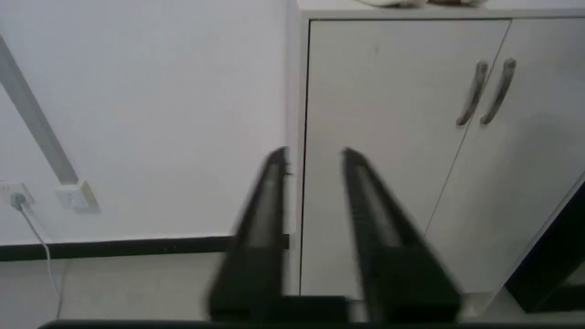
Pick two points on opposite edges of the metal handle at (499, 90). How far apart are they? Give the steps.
Real size ≈ 10.0 cm
Edges: (486, 123), (513, 59)
Size in the image = √((513 - 486)² + (123 - 59)²) = 69 px
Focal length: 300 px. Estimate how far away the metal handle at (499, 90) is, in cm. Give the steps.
Depth = focal length · real size / size in the image = 300 · 10.0 / 69 = 43.5 cm
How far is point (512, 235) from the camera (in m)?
0.669
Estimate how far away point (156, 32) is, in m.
0.639
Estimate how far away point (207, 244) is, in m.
1.008
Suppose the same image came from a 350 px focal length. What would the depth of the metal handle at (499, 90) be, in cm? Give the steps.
Depth = focal length · real size / size in the image = 350 · 10.0 / 69 = 50.7 cm
